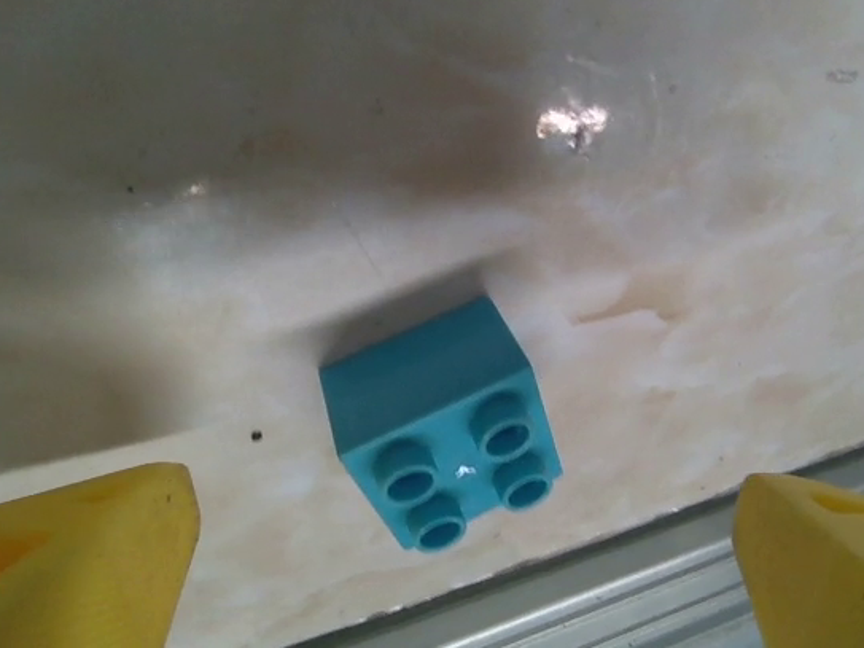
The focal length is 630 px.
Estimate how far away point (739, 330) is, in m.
0.14
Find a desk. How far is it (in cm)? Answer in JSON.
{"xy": [441, 75], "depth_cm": 8.3}
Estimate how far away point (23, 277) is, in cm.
8.0
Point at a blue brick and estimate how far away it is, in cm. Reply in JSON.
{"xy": [441, 425], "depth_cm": 9.4}
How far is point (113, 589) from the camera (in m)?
0.07
